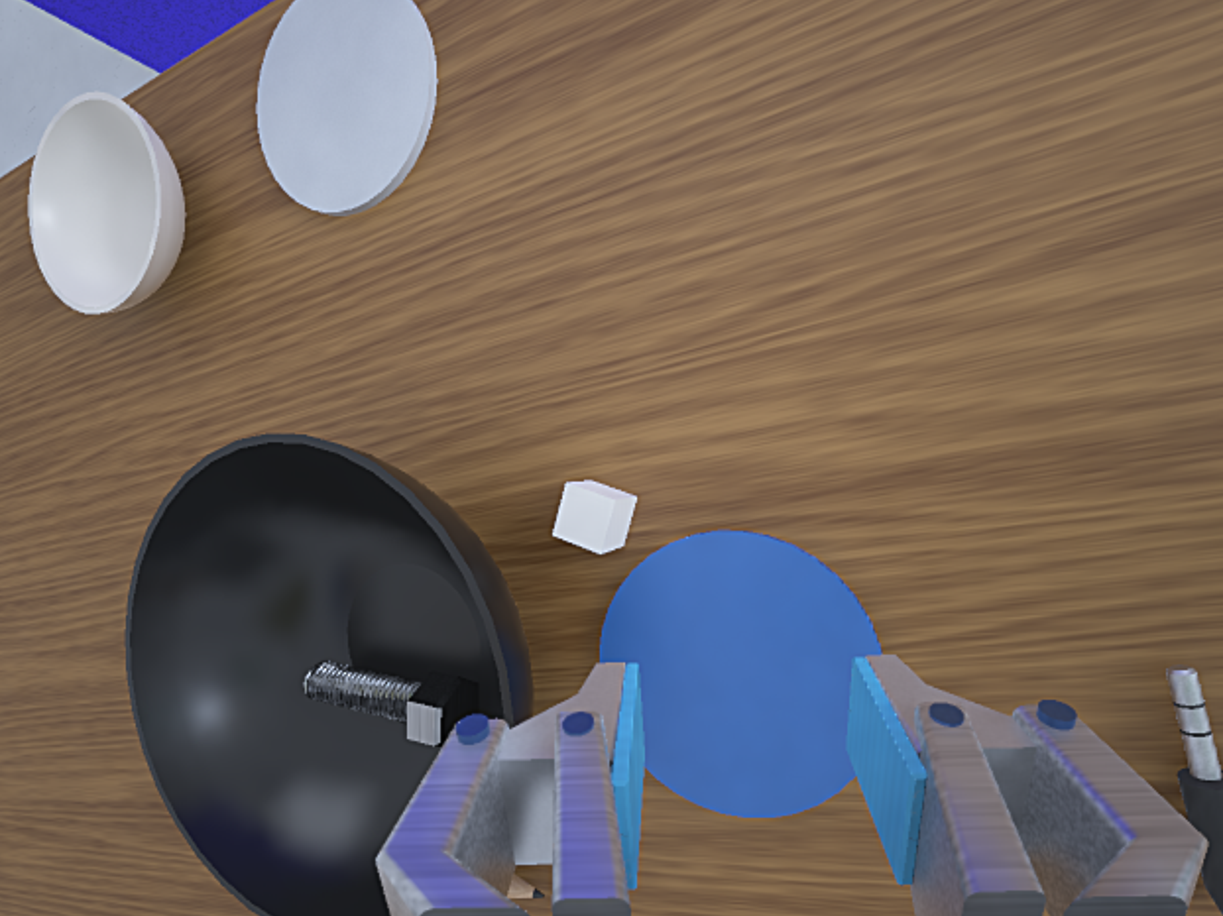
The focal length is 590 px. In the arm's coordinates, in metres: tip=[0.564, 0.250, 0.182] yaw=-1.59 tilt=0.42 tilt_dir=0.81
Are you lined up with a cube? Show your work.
Cube: at (594, 515)
Spot straight below the gripper: (803, 594)
Gap right in the picture ≈ -0.067 m
Gap up in the picture ≈ 0.028 m
Picture right, in the arm's axes = (cos(yaw), sin(yaw)) = (cos(-1.59), sin(-1.59)) = (-0.019, -1.000)
Picture up, in the arm's axes = (-sin(yaw), cos(yaw)) = (1.000, -0.019)
Move = gap right × picture right + gap up × picture up = -0.067 × (-0.019, -1.000) + 0.028 × (1.000, -0.019) = (0.029, 0.066) m
New position = tip + move = (0.564, 0.250) + (0.029, 0.066) = (0.593, 0.316) m
Distance to move = √(0.029² + 0.066²) = 0.072 m
Lined up (within 0.02 m)? 0.072 ≥ 0.02, so no
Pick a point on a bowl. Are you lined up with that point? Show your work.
Bowl: at (244, 643)
Spot straight below the gripper: (803, 594)
Gap right in the picture ≈ -0.232 m
Gap up in the picture ≈ -0.025 m
Picture right, in the arm's axes = (cos(yaw), sin(yaw)) = (cos(-1.59), sin(-1.59)) = (-0.019, -1.000)
Picture up, in the arm's axes = (-sin(yaw), cos(yaw)) = (1.000, -0.019)
Move = gap right × picture right + gap up × picture up = -0.232 × (-0.019, -1.000) + (-0.025) × (1.000, -0.019) = (-0.021, 0.232) m
New position = tip + move = (0.564, 0.250) + (-0.021, 0.232) = (0.543, 0.482) m
Distance to move = √((-0.021)² + 0.232²) = 0.233 m
Lined up (within 0.02 m)? 0.233 ≥ 0.02, so no
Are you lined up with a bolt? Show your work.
Bolt: at (398, 698)
Spot straight below the gripper: (803, 594)
Gap right in the picture ≈ -0.150 m
Gap up in the picture ≈ -0.042 m
Picture right, in the arm's axes = (cos(yaw), sin(yaw)) = (cos(-1.59), sin(-1.59)) = (-0.019, -1.000)
Picture up, in the arm's axes = (-sin(yaw), cos(yaw)) = (1.000, -0.019)
Move = gap right × picture right + gap up × picture up = -0.150 × (-0.019, -1.000) + (-0.042) × (1.000, -0.019) = (-0.039, 0.151) m
New position = tip + move = (0.564, 0.250) + (-0.039, 0.151) = (0.525, 0.401) m
Distance to move = √((-0.039)² + 0.151²) = 0.156 m
Lined up (within 0.02 m)? 0.156 ≥ 0.02, so no
